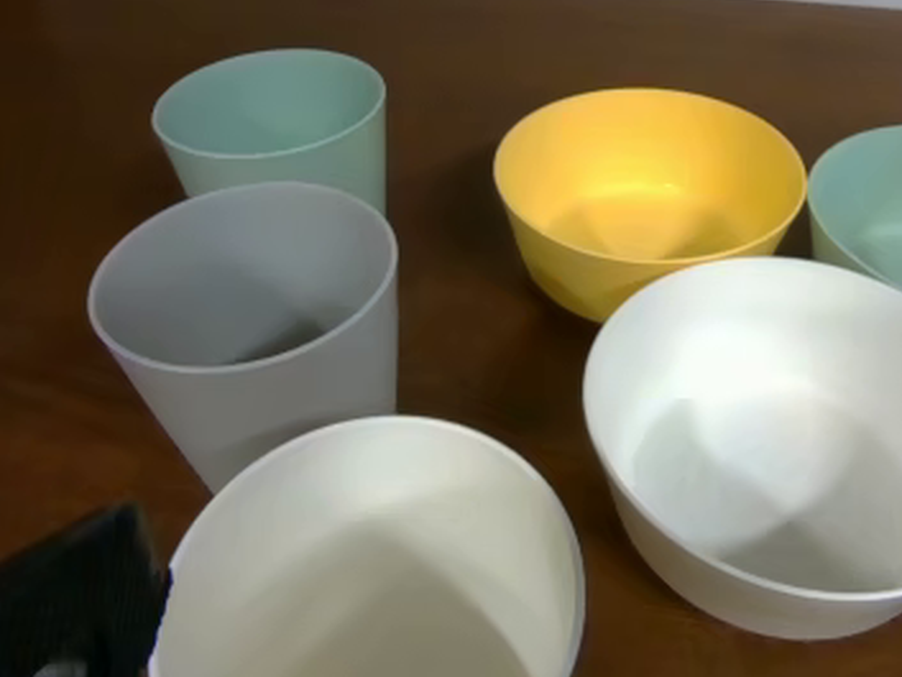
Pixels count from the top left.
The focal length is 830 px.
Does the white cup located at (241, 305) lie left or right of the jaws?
Left.

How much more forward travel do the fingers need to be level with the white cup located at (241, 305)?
Approx. 15.5 centimeters.

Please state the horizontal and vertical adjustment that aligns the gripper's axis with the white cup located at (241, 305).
Left by 10.2 centimeters, down by 5.9 centimeters.

